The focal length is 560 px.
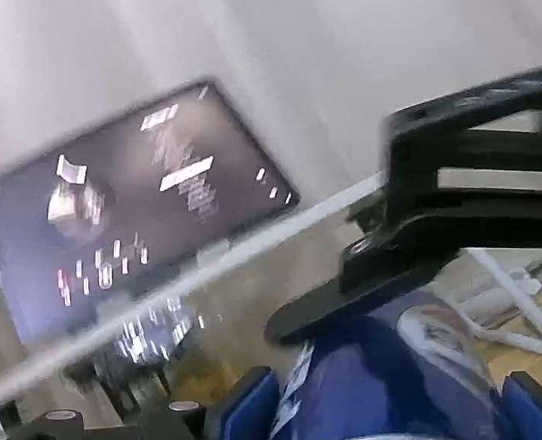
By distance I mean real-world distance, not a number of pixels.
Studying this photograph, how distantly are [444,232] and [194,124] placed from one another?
39.7 cm

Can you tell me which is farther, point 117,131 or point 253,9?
point 253,9

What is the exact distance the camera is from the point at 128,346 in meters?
0.73

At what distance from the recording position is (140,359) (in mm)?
728

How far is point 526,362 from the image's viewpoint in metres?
0.47

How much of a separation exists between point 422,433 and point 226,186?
390 mm

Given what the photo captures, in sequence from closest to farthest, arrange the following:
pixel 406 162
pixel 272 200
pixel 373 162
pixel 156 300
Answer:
pixel 406 162 → pixel 156 300 → pixel 272 200 → pixel 373 162

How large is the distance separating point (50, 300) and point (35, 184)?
118 millimetres

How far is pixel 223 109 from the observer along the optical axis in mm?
516

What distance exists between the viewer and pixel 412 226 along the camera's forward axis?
13.3cm

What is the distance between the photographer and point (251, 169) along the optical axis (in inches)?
18.69

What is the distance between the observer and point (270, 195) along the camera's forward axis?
45.8 centimetres

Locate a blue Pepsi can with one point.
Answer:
(389, 384)

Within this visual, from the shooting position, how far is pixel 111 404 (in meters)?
0.72

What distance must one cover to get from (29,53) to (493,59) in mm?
717

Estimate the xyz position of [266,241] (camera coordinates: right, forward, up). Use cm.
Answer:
(-0.3, 40.5, -1.6)

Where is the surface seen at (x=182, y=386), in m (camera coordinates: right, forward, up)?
(-0.124, 0.729, -0.219)

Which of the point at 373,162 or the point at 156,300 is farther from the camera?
the point at 373,162
